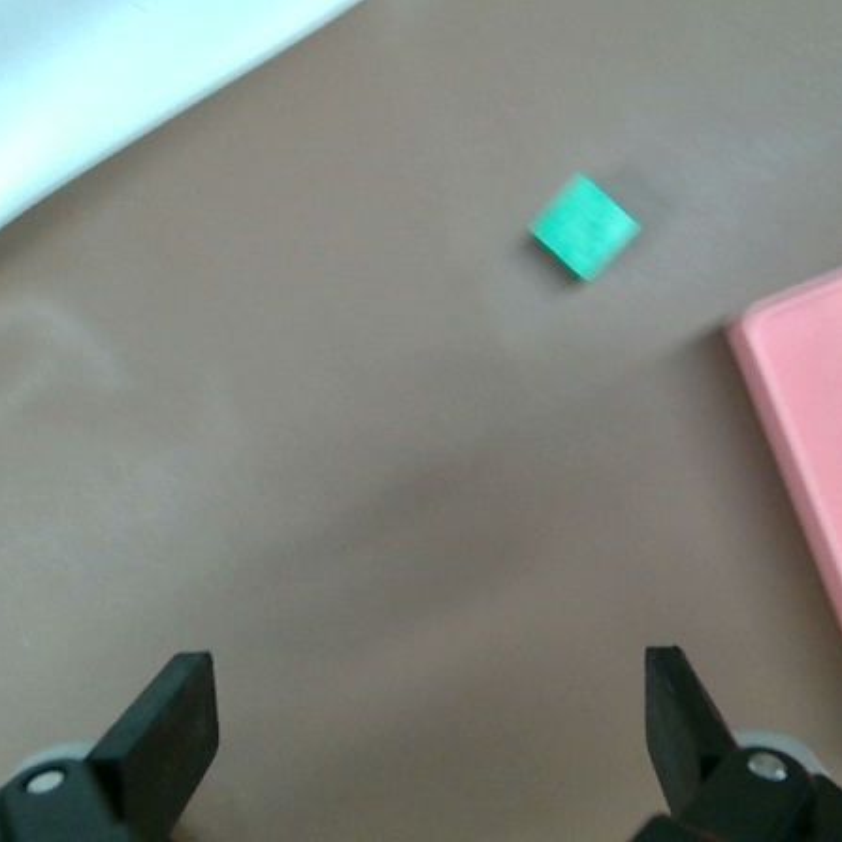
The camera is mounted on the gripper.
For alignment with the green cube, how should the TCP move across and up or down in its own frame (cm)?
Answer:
8.0 centimeters to the right, 12.9 centimeters up
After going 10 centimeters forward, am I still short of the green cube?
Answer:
yes
